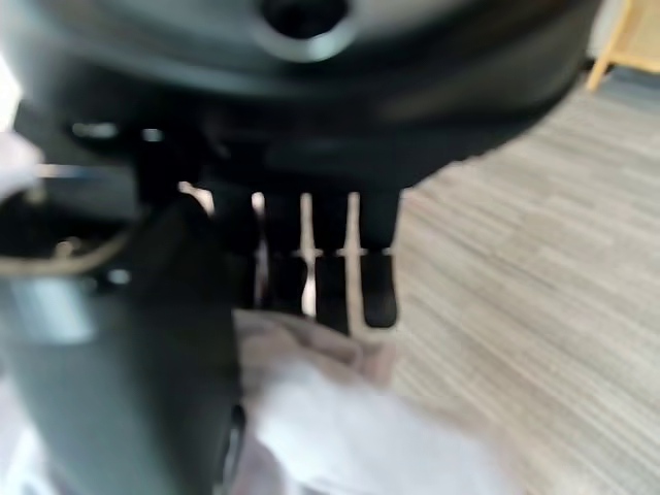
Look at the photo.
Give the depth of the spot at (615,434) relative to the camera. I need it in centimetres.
About 51.3 centimetres.
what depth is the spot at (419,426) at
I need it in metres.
That's 0.101 metres.
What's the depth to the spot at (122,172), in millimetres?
About 54 millimetres from the camera.
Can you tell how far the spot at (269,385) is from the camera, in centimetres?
It's 9.0 centimetres away.
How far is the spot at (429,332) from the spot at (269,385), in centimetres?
Roughly 67.5 centimetres.
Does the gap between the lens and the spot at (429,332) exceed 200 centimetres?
No
